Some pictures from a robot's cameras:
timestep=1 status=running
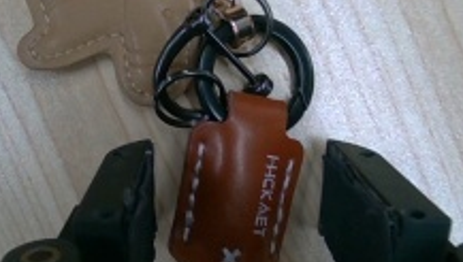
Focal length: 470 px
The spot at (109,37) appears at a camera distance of 106 millimeters.
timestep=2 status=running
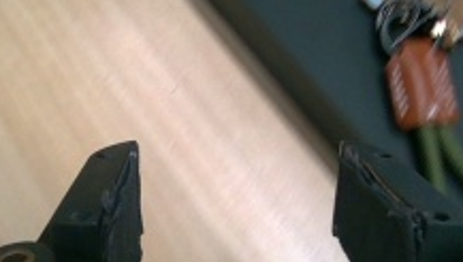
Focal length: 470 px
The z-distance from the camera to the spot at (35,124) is 199 millimeters.
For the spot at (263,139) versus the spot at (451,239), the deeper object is the spot at (263,139).
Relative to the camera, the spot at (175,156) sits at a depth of 197 millimeters.
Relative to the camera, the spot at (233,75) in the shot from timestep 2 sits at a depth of 212 millimeters.
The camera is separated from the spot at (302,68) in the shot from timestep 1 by 107 millimeters.
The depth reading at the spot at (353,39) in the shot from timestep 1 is 111 millimeters.
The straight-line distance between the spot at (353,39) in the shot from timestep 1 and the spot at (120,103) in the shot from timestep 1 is 57 millimeters.
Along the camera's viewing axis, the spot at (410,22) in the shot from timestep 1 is 111 millimeters out.
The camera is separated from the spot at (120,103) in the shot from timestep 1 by 110 millimeters.
